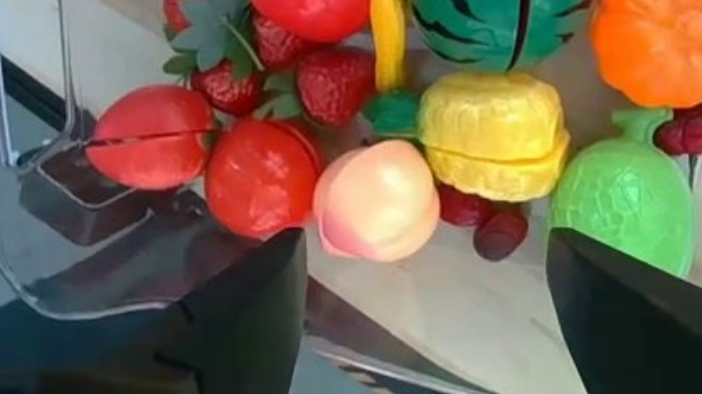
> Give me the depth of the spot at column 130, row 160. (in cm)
22.1 cm
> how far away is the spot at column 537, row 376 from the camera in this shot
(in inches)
10.2 in
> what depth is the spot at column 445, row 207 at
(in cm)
21.9 cm
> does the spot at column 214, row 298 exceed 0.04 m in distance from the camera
yes
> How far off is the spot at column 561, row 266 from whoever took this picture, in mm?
99 mm
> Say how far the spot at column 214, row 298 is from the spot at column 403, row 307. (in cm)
20.6 cm
